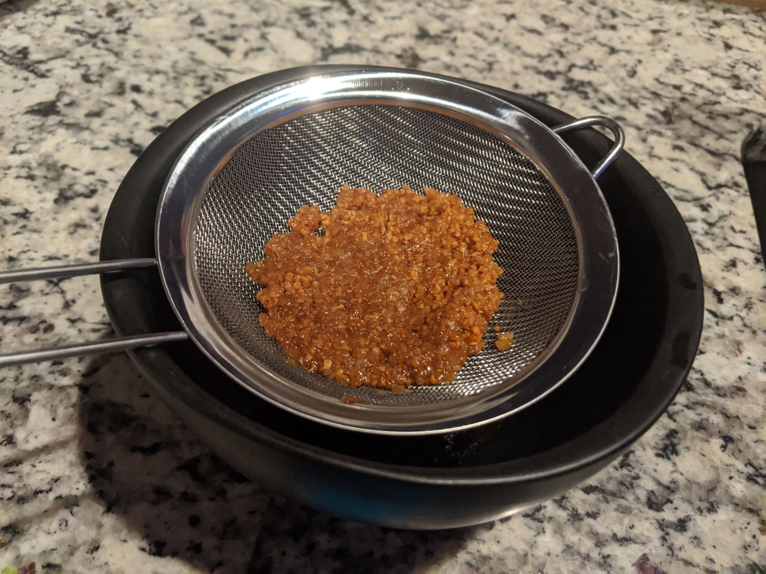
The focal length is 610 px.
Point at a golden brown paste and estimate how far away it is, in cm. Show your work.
Position in the image: (380, 288)
Endpoints: (259, 297), (500, 272)
Size in pixels = √((500 - 259)² + (297 - 272)²) = 242 px
True size ≈ 8.6 cm
Depth = focal length × true size / size in pixels = 610 × 8.6 / 242 = 21.7 cm
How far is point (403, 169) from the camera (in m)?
0.258
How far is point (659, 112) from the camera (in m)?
0.301
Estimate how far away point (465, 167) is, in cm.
25.3
